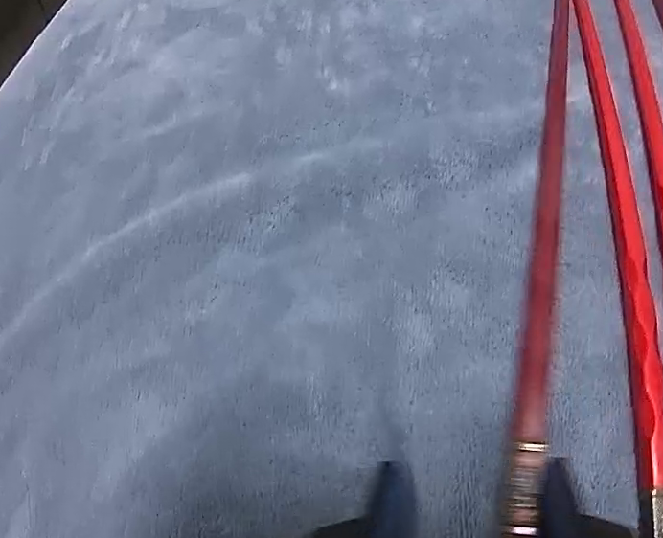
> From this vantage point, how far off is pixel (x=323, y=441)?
about 12.8 centimeters
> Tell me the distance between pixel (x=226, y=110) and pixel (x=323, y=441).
about 11.3 centimeters
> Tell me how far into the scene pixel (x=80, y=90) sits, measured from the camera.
about 21.2 centimeters
